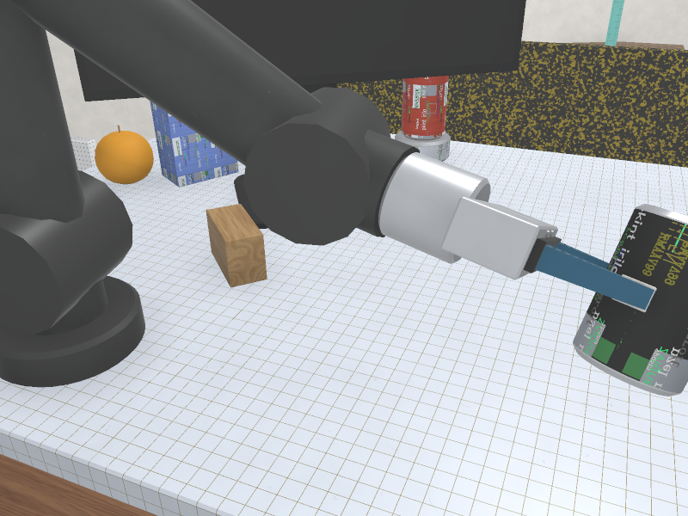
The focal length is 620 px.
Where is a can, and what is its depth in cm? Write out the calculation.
Position in the image: (424, 107)
Edge pixels: (403, 107), (445, 108)
Size in the image = √((445 - 403)² + (108 - 107)²) = 42 px
True size ≈ 6.3 cm
Distance from the camera = focal length · true size / size in the image = 620 · 6.3 / 42 = 93.0 cm
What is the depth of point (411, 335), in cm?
55.9
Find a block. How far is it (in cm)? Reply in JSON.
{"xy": [236, 245], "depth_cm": 61.6}
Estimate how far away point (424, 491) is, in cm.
40.8
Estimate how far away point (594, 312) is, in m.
0.416
